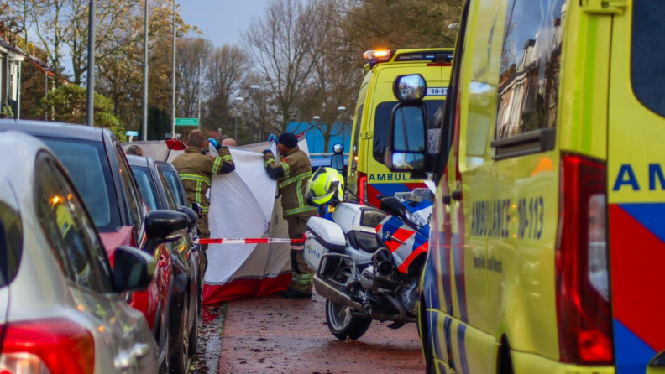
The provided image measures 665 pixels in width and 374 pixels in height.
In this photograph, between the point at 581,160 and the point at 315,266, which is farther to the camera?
the point at 315,266

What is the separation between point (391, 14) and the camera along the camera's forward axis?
43.3 m

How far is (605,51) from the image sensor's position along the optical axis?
3236 millimetres

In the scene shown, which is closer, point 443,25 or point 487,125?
point 487,125

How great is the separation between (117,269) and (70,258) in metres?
0.65

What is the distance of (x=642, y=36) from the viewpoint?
3232mm

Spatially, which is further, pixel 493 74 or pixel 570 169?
pixel 493 74

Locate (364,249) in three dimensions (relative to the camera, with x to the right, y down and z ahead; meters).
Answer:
(0.29, 0.55, 10.57)

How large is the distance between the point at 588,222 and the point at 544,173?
0.24m

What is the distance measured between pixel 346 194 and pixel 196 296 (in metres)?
4.79

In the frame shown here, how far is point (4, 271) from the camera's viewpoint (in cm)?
284

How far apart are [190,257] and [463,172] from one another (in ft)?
15.8

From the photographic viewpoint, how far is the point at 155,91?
6836cm

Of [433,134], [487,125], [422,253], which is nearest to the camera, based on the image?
[487,125]

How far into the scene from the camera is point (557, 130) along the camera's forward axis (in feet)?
10.9

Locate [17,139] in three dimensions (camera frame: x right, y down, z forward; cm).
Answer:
(-91, -14, 347)

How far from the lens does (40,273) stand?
2888 millimetres

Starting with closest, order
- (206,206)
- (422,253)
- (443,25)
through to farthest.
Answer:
(422,253), (206,206), (443,25)

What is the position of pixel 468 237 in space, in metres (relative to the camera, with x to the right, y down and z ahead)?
(0.52, 0.19, 4.56)

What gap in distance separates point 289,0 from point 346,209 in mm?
60904

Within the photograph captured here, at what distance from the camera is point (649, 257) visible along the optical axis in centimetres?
321

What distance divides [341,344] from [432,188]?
1.67 m

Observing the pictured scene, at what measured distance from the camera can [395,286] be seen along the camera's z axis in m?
9.94
